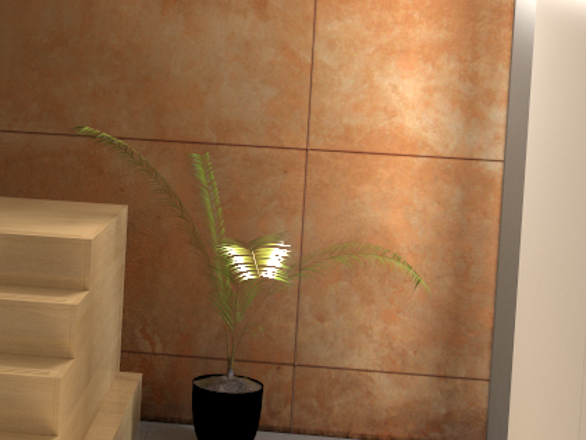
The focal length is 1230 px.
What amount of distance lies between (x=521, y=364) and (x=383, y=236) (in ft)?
5.72

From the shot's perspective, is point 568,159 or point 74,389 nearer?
point 568,159

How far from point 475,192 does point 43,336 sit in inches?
80.4

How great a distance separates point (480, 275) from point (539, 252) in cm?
190

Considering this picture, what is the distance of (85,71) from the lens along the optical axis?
5.18 metres

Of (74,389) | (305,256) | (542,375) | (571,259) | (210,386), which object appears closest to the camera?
(571,259)

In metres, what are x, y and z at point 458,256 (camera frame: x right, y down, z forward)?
(0.68, 0.15, 5.29)

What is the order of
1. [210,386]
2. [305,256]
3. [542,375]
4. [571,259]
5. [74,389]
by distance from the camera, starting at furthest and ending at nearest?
1. [305,256]
2. [210,386]
3. [74,389]
4. [542,375]
5. [571,259]

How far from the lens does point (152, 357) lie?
5.34 m

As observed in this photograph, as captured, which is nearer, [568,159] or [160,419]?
[568,159]

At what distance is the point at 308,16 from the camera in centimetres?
516

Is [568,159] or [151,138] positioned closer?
[568,159]

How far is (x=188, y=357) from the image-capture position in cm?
534

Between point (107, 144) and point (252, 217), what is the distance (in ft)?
2.41

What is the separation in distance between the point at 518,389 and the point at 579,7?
1130 mm

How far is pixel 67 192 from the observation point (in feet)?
17.2

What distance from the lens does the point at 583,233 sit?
2.94 meters

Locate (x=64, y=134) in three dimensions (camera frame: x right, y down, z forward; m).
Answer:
(-0.98, -0.36, 5.21)

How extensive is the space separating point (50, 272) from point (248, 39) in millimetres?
1455

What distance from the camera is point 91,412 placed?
4.55 meters

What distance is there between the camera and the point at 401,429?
5.39m

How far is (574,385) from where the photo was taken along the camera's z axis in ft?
9.77

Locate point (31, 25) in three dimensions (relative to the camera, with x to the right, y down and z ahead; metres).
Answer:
(-1.11, -0.83, 5.15)
